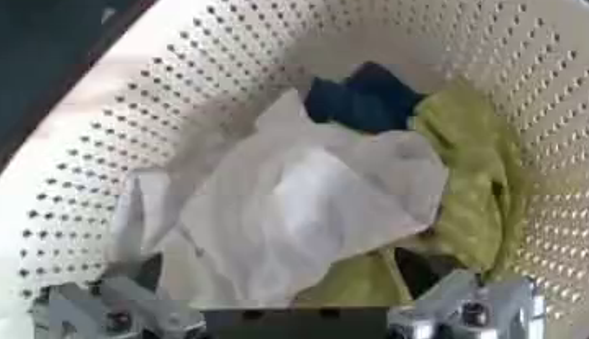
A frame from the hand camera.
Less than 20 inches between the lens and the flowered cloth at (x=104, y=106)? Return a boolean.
I can't find the flowered cloth in this picture.
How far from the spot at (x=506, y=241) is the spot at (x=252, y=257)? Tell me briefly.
The spot at (x=252, y=257) and the spot at (x=506, y=241) sit about 7 inches from each other.
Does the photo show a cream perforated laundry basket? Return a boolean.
True
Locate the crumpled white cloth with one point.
(x=283, y=197)
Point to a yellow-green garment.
(x=470, y=172)
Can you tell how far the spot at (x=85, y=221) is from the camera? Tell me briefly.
In camera coordinates, the spot at (x=85, y=221) has a depth of 16 inches.
